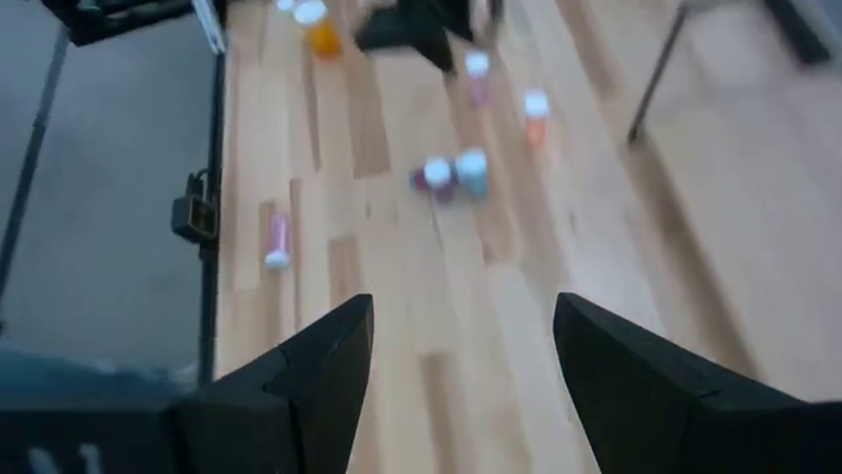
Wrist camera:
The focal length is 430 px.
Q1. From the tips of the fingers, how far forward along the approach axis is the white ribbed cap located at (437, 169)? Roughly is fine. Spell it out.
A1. Thirty-five centimetres.

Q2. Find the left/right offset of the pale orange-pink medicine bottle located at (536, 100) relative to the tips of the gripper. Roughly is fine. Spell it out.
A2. Eleven centimetres to the right.

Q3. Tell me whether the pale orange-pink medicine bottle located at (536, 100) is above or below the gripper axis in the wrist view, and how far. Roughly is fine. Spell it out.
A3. Three centimetres up.

